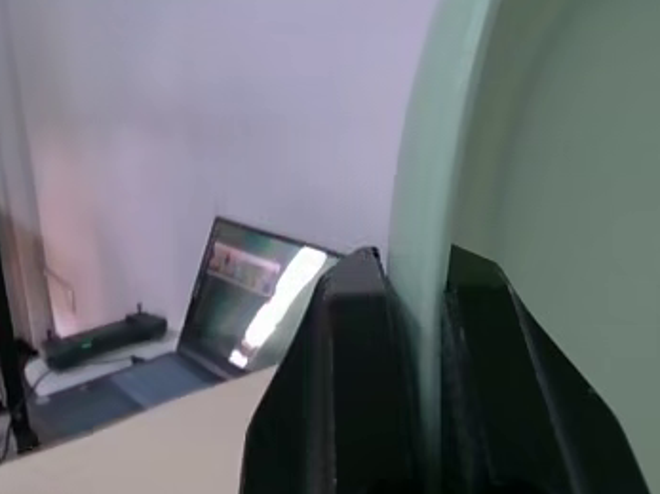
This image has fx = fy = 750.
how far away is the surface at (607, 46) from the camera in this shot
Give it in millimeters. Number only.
134
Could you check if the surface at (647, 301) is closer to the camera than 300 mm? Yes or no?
yes
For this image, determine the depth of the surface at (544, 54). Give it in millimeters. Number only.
123
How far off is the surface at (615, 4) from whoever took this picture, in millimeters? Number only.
133
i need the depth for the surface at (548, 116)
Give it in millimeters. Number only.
126
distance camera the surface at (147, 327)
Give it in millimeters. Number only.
1148
